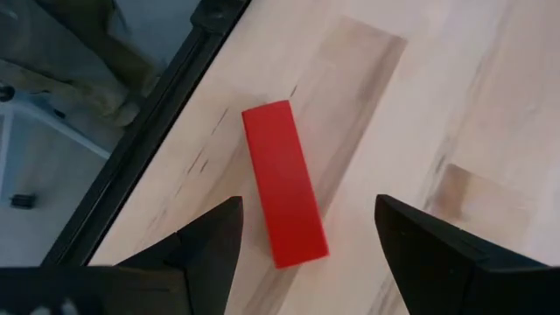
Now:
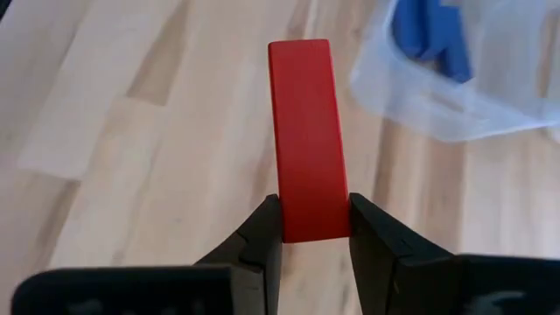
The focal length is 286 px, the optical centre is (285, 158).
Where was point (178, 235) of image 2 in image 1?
[533, 133]
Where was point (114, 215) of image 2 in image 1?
[448, 89]
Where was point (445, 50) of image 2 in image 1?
out of view
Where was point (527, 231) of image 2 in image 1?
out of view
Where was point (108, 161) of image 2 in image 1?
[442, 25]
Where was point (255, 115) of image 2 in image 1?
out of view
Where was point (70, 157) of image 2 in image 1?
[398, 14]
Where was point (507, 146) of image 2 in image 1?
out of view
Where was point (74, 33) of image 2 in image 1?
out of view
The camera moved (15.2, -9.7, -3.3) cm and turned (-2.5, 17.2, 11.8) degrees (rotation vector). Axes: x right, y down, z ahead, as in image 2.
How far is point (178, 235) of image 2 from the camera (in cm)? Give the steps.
In image 1: (533, 133)
Lens distortion: small
With the camera's turn undone = (533, 133) rotated by (2.5, -17.2, -11.8) degrees = (403, 92)
Disparity in x = 403 - 178 = 225 px
Pixels from centre = 403 - 285 = 118 px
Depth = (focal length * move right - pixels from centre * move ahead) / disparity = (286 * 15.2 - 118 * (-3.3)) / 225 = (4347.2 - (-389.4)) / 225 = 4736.6 / 225 = 21.1 cm
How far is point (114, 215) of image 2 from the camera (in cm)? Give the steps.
In image 1: (448, 89)
Lens distortion: small
With the camera's turn undone = (448, 89) rotated by (2.5, -17.2, -11.8) degrees = (334, 63)
Disparity in x = 334 - 114 = 220 px
Pixels from centre = 334 - 285 = 49 px
Depth = (focal length * move right - pixels from centre * move ahead) / disparity = (286 * 15.2 - 49 * (-3.3)) / 220 = (4347.2 - (-161.7)) / 220 = 4508.9 / 220 = 20.5 cm
